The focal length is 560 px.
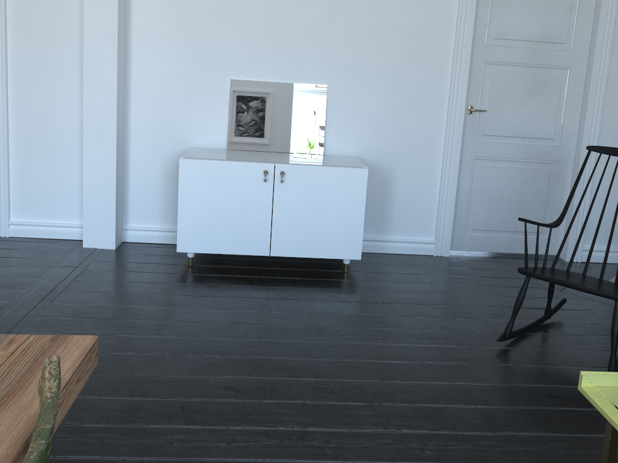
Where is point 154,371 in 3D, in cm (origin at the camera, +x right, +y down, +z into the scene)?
(-66, 59, 248)

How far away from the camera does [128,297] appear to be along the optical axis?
320cm

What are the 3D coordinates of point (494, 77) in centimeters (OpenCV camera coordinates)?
(138, -114, 404)

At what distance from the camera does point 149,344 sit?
2.70 m

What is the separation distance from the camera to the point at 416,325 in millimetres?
3088

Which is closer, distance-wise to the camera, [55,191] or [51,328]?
[51,328]

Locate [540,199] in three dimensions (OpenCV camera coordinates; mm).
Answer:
(1796, -250, 4314)

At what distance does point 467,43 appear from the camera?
388 cm

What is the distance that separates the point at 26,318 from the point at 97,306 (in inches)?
13.5

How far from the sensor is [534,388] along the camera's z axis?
2.54m

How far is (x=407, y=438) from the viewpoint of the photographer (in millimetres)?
2145

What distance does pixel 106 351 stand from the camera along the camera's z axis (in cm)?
261

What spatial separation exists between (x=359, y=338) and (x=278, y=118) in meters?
1.78

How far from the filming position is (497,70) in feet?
13.2

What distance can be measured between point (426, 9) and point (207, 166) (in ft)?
6.29

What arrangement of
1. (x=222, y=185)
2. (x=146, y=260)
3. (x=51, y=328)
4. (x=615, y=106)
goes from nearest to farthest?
(x=51, y=328) → (x=222, y=185) → (x=146, y=260) → (x=615, y=106)

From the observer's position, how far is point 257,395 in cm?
235

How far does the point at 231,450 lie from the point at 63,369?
42.6 inches

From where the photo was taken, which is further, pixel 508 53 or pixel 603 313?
pixel 508 53

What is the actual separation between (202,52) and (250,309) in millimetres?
1872

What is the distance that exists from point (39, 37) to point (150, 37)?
0.76m

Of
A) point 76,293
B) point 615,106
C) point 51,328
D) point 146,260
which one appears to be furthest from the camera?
point 615,106

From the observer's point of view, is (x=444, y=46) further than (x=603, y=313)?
Yes
